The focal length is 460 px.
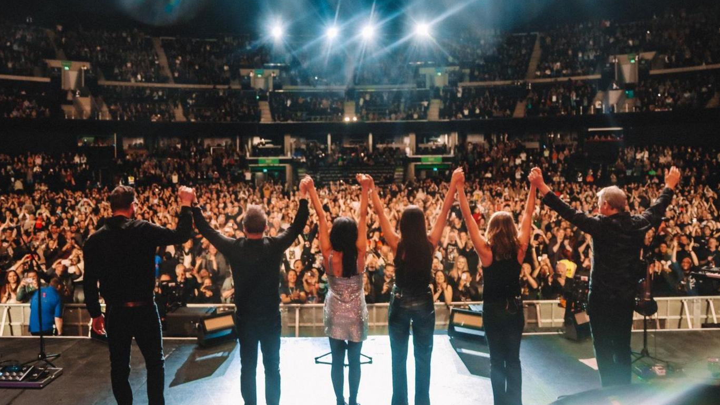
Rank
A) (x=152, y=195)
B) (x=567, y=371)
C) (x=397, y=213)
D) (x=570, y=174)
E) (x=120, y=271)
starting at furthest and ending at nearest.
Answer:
(x=570, y=174)
(x=152, y=195)
(x=397, y=213)
(x=567, y=371)
(x=120, y=271)

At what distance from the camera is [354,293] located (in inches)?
120

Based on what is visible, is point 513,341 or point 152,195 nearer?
point 513,341

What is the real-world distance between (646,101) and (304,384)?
20.4 meters

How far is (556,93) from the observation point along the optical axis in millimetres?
21279

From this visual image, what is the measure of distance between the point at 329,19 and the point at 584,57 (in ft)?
48.1

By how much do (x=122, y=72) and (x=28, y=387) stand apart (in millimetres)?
24113

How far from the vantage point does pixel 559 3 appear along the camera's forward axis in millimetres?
25509

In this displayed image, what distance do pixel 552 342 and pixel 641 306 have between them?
1076 millimetres

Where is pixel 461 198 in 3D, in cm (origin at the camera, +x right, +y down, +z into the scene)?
(67, -2, 306)

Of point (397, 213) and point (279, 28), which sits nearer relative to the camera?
point (397, 213)

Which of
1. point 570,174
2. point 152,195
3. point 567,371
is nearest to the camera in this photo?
point 567,371

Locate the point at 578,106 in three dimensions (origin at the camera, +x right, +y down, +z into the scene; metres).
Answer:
(9.52, -4.14, 20.13)

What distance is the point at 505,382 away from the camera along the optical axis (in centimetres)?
304

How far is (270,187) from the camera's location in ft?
48.3

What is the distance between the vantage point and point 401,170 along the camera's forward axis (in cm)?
2172

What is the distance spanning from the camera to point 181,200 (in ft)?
9.24

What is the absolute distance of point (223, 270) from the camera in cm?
693

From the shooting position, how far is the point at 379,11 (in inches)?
1089

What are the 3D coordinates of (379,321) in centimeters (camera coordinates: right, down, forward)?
(24, 149, 567)

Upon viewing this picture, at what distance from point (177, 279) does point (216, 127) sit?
57.4ft

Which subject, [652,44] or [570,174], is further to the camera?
[652,44]

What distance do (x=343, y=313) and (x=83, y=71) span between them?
23.9 m
